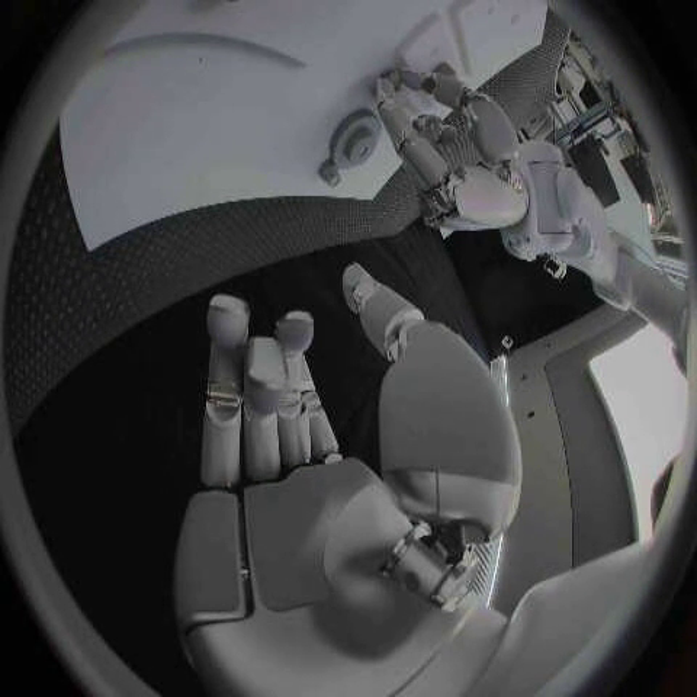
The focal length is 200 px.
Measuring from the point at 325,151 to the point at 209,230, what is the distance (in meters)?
0.13

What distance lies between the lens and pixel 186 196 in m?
0.10

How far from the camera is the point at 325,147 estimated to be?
157 mm

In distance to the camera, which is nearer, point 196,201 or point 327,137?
point 196,201

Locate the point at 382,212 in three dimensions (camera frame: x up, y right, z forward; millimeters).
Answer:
(261, 94, 423)

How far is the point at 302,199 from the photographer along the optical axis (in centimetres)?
21.4

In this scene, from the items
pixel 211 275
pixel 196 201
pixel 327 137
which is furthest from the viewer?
pixel 211 275

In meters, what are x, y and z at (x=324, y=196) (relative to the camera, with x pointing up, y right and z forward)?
(0.166, -0.026, 0.237)

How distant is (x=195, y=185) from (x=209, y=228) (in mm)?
52

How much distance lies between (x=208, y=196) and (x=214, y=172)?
2.1 centimetres

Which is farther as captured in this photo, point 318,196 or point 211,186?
point 318,196

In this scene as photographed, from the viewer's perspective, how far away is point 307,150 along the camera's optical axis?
5.81 inches

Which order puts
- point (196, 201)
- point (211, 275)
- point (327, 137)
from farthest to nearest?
point (211, 275)
point (327, 137)
point (196, 201)

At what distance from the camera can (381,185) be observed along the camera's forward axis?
29.5cm

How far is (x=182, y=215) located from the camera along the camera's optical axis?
0.377 feet

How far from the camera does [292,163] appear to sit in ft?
0.50

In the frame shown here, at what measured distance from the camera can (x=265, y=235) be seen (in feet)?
0.74

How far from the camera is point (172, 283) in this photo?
0.16 meters

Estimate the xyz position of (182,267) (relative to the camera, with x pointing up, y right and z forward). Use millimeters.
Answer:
(68, -172, 159)

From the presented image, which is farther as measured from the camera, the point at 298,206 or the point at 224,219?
the point at 298,206

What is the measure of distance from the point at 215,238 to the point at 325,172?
0.426ft

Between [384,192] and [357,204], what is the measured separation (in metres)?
0.07

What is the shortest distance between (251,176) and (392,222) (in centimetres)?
49.5
